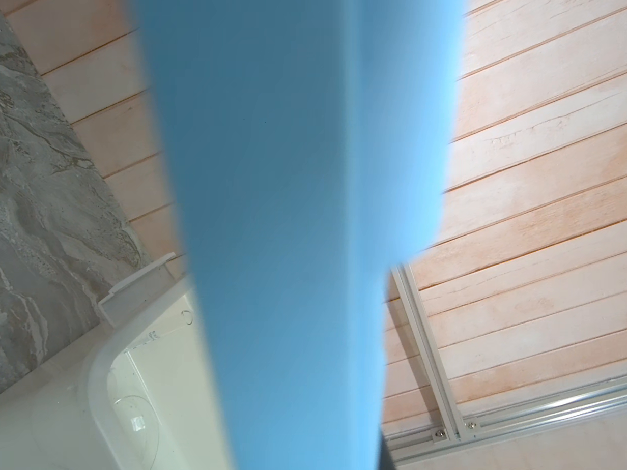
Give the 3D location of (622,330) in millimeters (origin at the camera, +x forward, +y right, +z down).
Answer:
(565, 532, 154)

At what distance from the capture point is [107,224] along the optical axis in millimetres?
501

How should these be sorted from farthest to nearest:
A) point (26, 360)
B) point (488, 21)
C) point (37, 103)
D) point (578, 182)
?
point (578, 182), point (37, 103), point (488, 21), point (26, 360)

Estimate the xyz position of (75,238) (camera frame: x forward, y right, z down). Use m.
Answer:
(0.446, -0.296, 0.003)

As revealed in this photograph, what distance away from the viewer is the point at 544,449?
0.586 metres

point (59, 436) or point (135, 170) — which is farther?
point (135, 170)

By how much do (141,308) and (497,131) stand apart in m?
0.487

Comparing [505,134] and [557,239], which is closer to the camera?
[505,134]

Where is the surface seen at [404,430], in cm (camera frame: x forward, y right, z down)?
(68.4, 18.2, 35.9)

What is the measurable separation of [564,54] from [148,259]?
0.667 m

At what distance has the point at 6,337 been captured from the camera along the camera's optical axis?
13.62 inches

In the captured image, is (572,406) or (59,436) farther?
(572,406)

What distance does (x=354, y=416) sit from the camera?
60mm

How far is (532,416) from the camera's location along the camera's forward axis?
0.615m

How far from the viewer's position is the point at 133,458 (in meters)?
0.233

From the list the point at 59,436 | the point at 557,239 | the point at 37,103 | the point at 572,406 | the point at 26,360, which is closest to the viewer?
the point at 59,436

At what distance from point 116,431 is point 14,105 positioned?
1.306ft

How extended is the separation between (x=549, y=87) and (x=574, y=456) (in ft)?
1.831

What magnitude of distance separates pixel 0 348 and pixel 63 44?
1.156 feet

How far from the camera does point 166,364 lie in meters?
0.465

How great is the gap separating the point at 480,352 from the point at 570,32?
48.9 cm

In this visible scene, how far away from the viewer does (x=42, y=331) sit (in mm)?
378

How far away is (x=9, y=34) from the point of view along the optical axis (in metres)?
0.440
